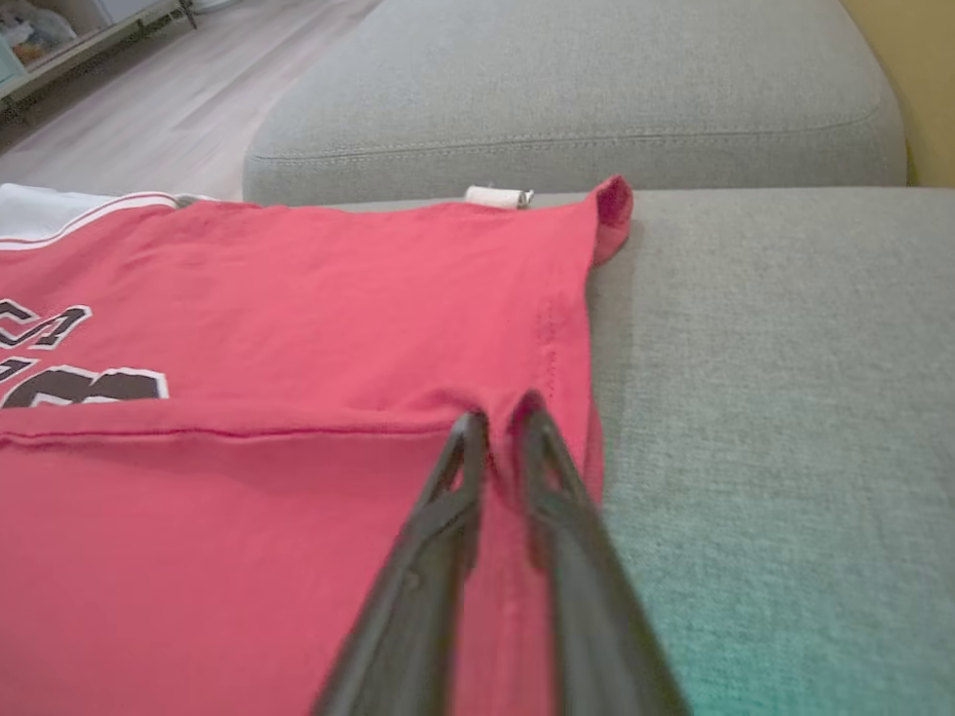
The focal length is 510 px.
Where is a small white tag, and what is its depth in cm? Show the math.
Pixel: (481, 195)
Endpoints: (465, 195), (531, 200)
Span in the image = √((531 - 465)² + (200 - 195)²) = 66 px
True span ≈ 3.2 cm
Distance from the camera = focal length × true span / span in the image = 510 × 3.2 / 66 = 24.7 cm
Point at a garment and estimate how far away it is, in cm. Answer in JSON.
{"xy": [115, 544], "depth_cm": 13.3}
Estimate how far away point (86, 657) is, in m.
0.114
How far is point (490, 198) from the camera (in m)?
0.237
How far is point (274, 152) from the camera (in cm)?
42.9
